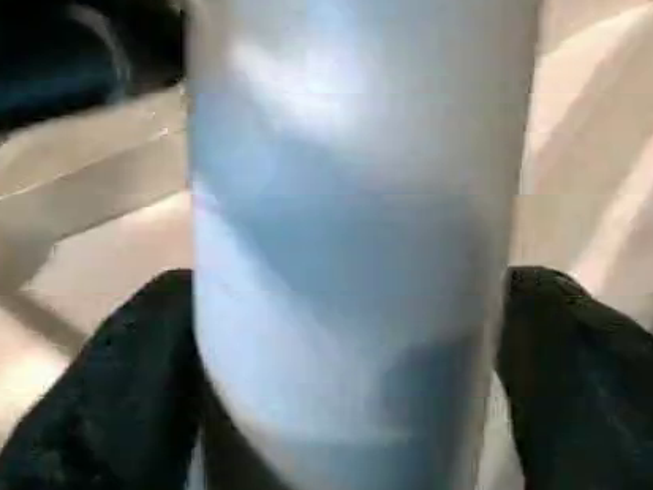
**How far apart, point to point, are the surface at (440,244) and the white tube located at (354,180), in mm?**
12 mm

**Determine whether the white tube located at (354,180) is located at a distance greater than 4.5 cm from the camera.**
Yes

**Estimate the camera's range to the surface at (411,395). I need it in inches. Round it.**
3 in

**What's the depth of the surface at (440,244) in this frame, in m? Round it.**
0.07 m

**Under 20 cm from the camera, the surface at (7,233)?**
No

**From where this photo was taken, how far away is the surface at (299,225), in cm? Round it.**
7 cm

